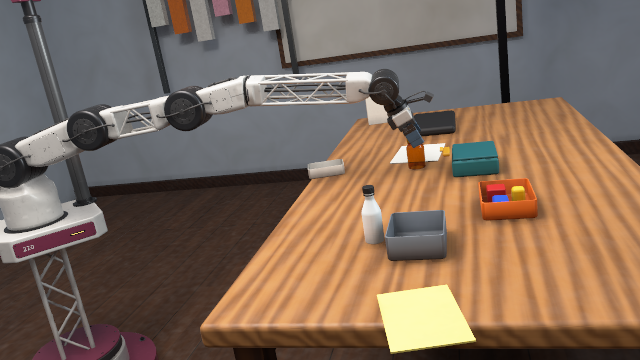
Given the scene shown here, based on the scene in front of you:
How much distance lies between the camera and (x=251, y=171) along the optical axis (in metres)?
4.612

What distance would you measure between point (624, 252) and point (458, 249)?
30.4 centimetres

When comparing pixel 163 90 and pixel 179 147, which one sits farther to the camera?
pixel 179 147

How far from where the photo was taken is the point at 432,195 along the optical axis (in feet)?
4.818

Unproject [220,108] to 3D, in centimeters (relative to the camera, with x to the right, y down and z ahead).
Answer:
(-31.0, -22.3, 169.3)

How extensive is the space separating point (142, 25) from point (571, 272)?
4183mm

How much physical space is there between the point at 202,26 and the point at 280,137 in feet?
3.444

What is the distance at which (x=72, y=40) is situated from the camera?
15.097ft

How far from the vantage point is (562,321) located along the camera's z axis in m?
0.840

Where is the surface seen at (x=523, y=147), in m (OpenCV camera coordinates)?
(0.665, -0.106, 1.775)

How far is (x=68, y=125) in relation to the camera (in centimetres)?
175.8

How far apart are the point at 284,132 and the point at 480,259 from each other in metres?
3.460

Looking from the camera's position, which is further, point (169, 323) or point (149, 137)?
point (149, 137)

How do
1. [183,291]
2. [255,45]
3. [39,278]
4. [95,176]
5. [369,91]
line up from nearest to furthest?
1. [369,91]
2. [39,278]
3. [183,291]
4. [255,45]
5. [95,176]

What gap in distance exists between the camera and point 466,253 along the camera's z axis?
1108mm

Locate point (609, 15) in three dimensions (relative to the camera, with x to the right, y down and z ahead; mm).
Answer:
(1950, -1108, 3659)

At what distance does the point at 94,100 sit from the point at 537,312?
15.068ft

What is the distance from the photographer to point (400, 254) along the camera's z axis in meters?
1.113

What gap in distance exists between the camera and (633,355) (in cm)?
183.7

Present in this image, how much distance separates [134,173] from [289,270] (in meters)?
4.055

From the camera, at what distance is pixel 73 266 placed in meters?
3.398

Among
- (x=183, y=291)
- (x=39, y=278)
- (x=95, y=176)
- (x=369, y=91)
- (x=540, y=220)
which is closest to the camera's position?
(x=540, y=220)

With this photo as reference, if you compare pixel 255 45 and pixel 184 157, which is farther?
pixel 184 157
